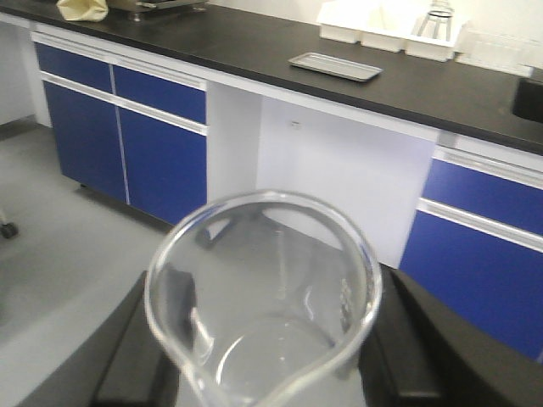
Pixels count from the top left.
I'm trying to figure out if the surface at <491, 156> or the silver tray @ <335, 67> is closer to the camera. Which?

The surface at <491, 156>.

